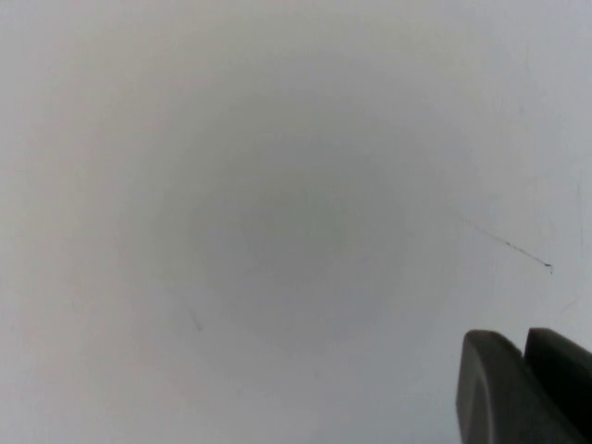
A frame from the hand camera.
Identify whichever of the point at x=7, y=46 and the point at x=323, y=397 lies farther from the camera.
The point at x=323, y=397
Quick one: the point at x=467, y=280 nearer the lens than the point at x=329, y=224? (yes/no)
No
Now find how far the point at x=467, y=280 is from the point at x=267, y=200.
16.5 centimetres
Does the camera see the point at x=267, y=200 at a greater distance than the point at x=34, y=140? (yes/no)
Yes
Tell me the distance from the viewpoint to the point at x=213, y=47.
27.5 centimetres
